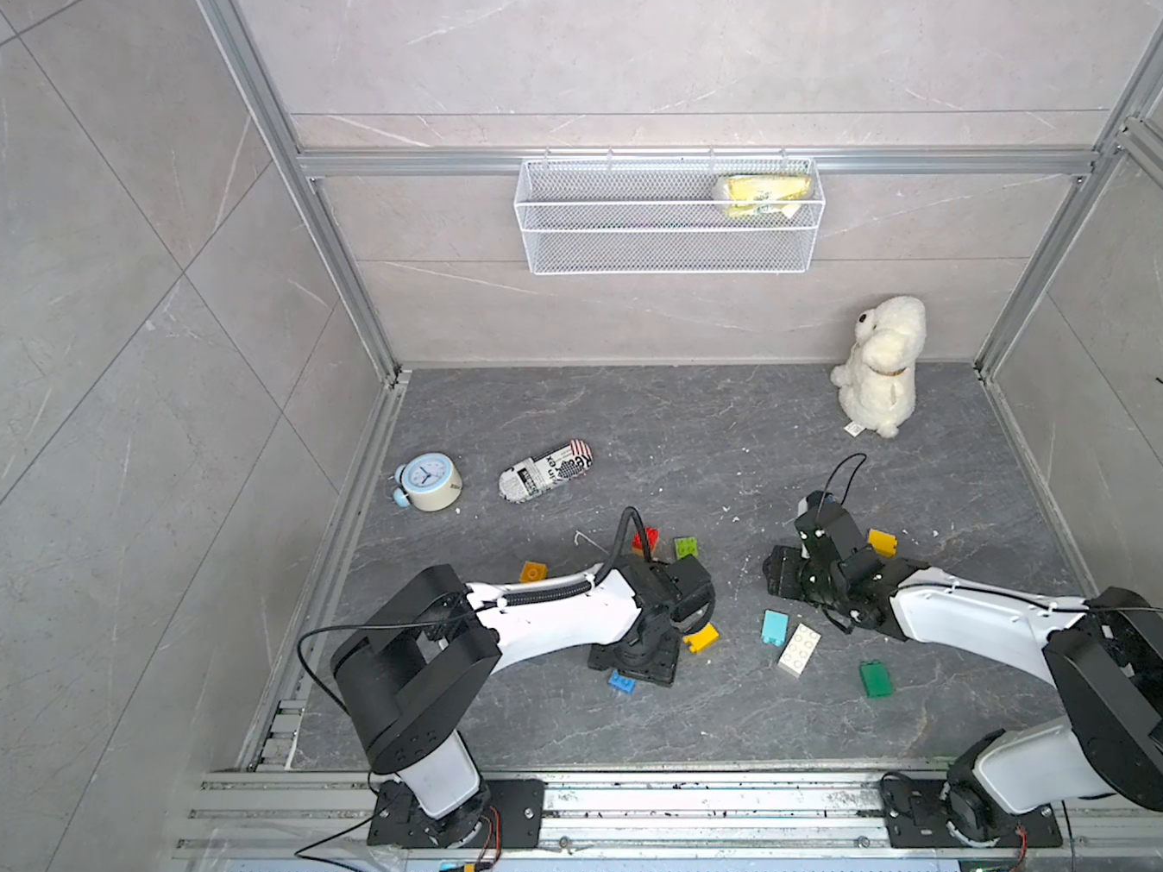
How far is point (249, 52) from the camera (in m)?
0.81
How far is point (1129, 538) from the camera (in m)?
0.94
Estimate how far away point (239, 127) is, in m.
0.85
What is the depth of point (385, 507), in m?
1.03
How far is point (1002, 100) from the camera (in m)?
0.89
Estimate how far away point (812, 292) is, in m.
1.14
